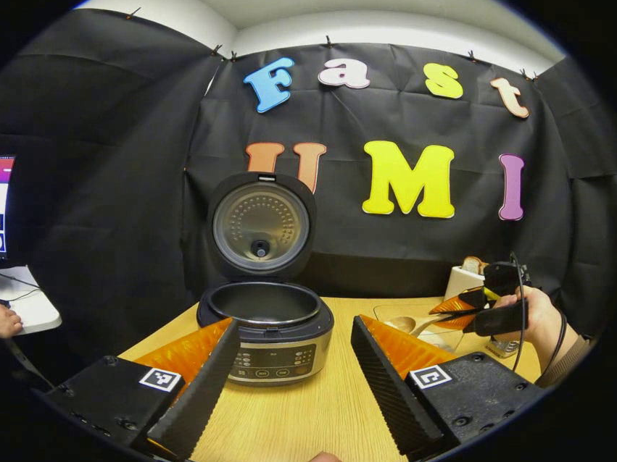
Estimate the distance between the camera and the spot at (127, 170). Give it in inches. ~24.1in
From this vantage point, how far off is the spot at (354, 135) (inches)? ~29.1in
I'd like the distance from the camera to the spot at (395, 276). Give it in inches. ~29.5in
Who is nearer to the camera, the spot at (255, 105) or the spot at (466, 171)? the spot at (466, 171)
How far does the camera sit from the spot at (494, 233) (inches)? ~24.1in
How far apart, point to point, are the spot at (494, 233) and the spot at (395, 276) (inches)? ~16.1in
